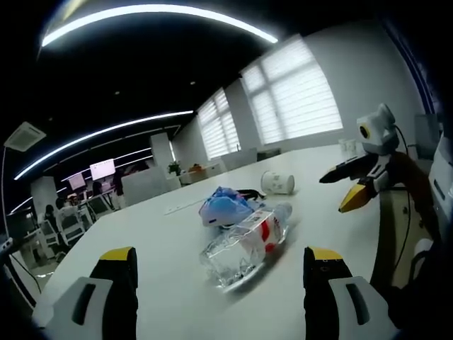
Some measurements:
Edge to edge, how wide is the white paper cup at pixel (274, 182)? Answer in a sentence.
The true width of the white paper cup at pixel (274, 182) is 0.059 m.
Say how far the bottle at pixel (238, 251) is from the white paper cup at pixel (274, 182). Answer in a sentence.
The straight-line distance between the bottle at pixel (238, 251) and the white paper cup at pixel (274, 182) is 0.293 m.
If you measured from the camera, would the bottle at pixel (238, 251) or the white paper cup at pixel (274, 182) be closer? Answer in a sentence.
The nearer to the camera, of the bottle at pixel (238, 251) and the white paper cup at pixel (274, 182), is the bottle.
